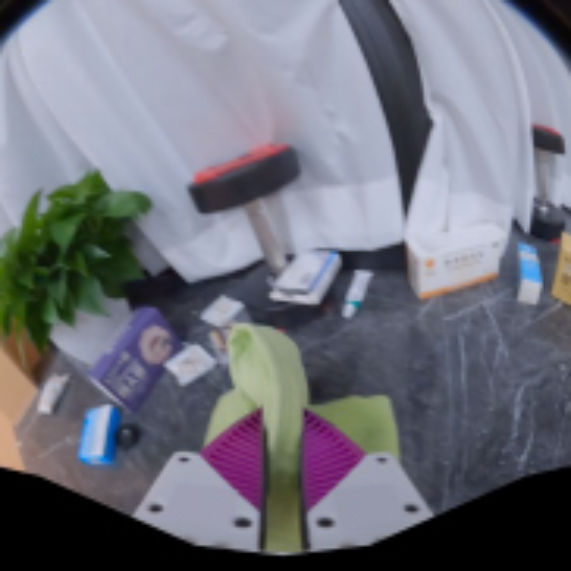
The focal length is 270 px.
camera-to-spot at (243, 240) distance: 0.534 m.
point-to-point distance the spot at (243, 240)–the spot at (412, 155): 0.348 m.
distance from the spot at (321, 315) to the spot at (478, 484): 0.344 m.
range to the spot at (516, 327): 0.285 m.
